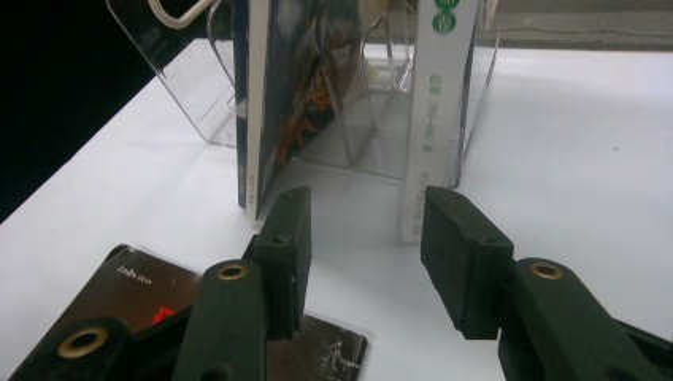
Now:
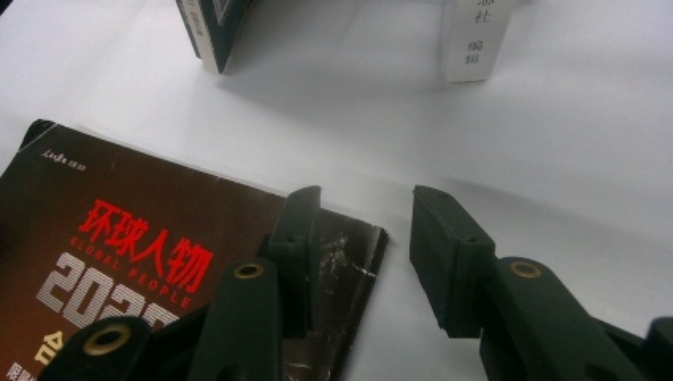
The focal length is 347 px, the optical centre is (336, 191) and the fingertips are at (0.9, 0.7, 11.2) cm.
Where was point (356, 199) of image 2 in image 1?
[347, 315]
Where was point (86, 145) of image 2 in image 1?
[152, 264]
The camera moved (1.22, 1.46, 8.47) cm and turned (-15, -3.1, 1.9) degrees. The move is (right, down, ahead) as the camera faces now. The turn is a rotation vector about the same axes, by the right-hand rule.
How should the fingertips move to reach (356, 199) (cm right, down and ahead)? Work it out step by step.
Match in image 1: (347, 315)
Lens distortion: small
With the camera's turn undone = (347, 315) rotated by (15, 3.1, -1.9) degrees = (367, 219)
Disparity in y = 219 - 199 = 20 px
Pixels from centre = 219 - 191 = 28 px
Depth = (focal length * move down - pixels from centre * move ahead) / disparity = (347 * 1.46 - 28 * 8.47) / 20 = (506.62 - 237.16) / 20 = 269.46 / 20 = 13.5 cm
Right of the camera = (x - centre x) * depth / focal length = (356 - 336) * 13.5 / 347 = 0.8 cm
Down from the camera = (y - centre y) * depth / focal length = (199 - 191) * 13.5 / 347 = 0.3 cm
From the fingertips = (right, down, depth) - fingertips = (0.8, 0.3, 13.5) - (0.9, 0.7, 11.2) = (-0.1, -0.4, 2.3) cm
If I closed now, would that point be between the fingertips? no
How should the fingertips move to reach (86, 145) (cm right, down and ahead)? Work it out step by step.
Match in image 1: (152, 264)
Lens distortion: small
With the camera's turn undone = (152, 264) rotated by (15, 3.1, -1.9) degrees = (180, 177)
Disparity in x = 180 - 86 = 94 px
Pixels from centre = 180 - 336 = -156 px
Depth = (focal length * move right - pixels from centre * move ahead) / disparity = (347 * 1.22 - (-156) * 8.47) / 94 = (423.34 - (-1321.32)) / 94 = 1744.66 / 94 = 18.6 cm
Right of the camera ~ -13.6 cm
Down from the camera ~ -2.5 cm
From the fingertips = (right, down, depth) - fingertips = (-13.6, -2.5, 18.6) - (0.9, 0.7, 11.2) = (-14.5, -3.2, 7.4) cm
If I closed now, would that point be between the fingertips? no
